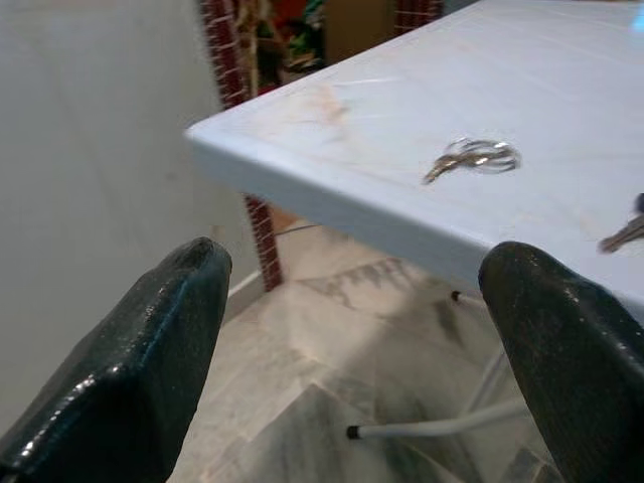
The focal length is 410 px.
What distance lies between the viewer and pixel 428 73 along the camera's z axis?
490 millimetres

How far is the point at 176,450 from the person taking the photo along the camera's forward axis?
7.3 centimetres

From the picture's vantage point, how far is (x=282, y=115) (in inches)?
16.15

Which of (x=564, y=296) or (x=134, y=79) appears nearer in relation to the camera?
(x=564, y=296)

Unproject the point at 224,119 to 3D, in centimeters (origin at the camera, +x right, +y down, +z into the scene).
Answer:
(-9.9, -12.2, 41.3)

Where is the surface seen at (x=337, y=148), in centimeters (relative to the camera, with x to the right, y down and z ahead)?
(1.3, -7.6, 34.2)

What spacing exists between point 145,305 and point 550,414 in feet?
0.246

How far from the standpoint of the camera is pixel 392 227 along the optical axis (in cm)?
28.3

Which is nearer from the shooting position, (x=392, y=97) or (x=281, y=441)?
(x=392, y=97)

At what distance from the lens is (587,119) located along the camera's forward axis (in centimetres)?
35.8

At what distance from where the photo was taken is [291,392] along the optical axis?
0.982 m

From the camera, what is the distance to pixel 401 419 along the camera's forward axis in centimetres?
91.1

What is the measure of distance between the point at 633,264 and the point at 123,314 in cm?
24.2

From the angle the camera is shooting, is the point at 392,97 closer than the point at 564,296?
No

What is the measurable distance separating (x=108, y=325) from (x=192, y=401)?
0.078 ft

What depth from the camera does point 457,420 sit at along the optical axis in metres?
0.774

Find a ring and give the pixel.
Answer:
[473, 157]
